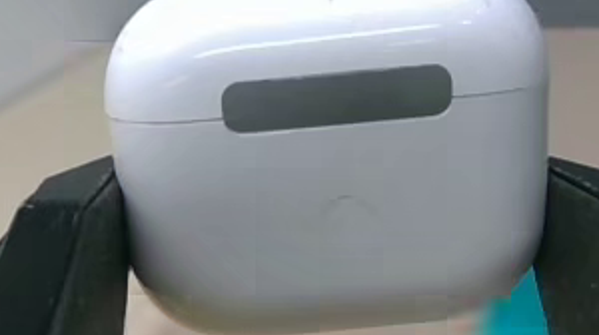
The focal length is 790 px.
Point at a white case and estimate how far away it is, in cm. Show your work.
Pixel: (332, 130)
Edge pixels: (117, 166), (545, 130)
Size in the image = sqrt((545 - 117)^2 + (166 - 130)^2) = 430 px
Real size ≈ 4.7 cm
Distance from the camera = focal length * real size / size in the image = 790 * 4.7 / 430 = 8.6 cm
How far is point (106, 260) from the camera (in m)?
0.084
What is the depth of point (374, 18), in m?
0.083
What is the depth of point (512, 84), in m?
0.084
